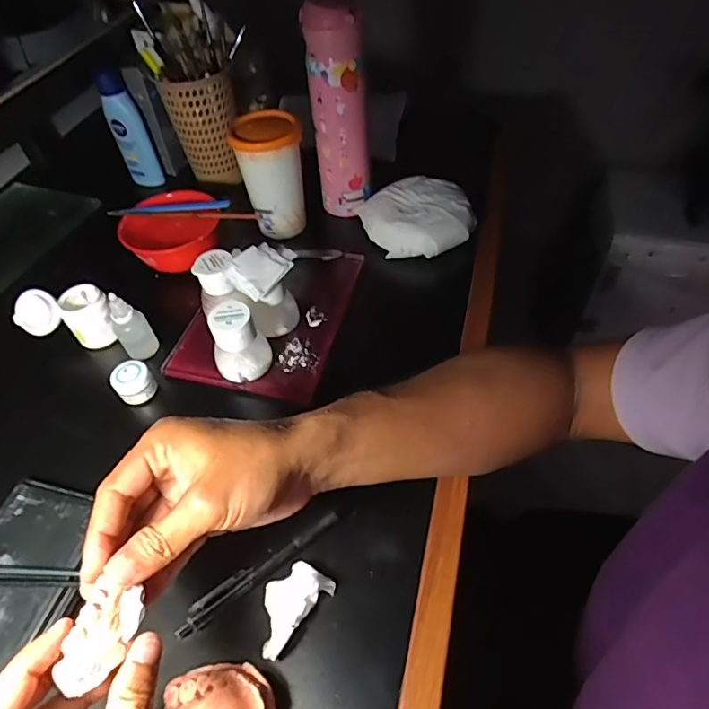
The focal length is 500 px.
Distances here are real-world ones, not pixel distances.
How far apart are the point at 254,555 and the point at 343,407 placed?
0.463 feet

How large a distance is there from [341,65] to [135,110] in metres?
0.293

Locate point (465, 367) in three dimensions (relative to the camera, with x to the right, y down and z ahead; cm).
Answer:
(8.1, 1.0, 36.8)

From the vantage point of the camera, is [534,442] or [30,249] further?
[30,249]

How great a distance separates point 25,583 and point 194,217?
1.230 ft

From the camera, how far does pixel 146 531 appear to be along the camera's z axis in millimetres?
275

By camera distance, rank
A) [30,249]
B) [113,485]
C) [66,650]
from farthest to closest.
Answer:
[30,249] → [113,485] → [66,650]

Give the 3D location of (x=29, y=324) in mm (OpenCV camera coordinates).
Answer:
(-315, -29, 489)

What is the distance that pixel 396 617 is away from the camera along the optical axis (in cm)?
34.4

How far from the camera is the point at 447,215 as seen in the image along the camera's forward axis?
21.60 inches

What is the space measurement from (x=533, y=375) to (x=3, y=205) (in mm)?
693

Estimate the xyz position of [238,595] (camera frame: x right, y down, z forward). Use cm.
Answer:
(-8.0, 16.6, 35.0)

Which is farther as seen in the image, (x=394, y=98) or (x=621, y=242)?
(x=621, y=242)

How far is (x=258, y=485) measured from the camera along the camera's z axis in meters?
0.281

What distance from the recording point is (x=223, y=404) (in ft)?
1.619

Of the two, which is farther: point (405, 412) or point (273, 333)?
point (273, 333)

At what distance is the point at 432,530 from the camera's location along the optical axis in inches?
14.42

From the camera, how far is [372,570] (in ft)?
1.177

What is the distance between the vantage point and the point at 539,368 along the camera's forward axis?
387mm

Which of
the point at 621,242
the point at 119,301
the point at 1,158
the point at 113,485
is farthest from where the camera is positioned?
the point at 621,242

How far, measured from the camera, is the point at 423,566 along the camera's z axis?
0.352 m

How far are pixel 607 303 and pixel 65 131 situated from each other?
3.549 ft

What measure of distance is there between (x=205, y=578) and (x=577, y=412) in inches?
11.92
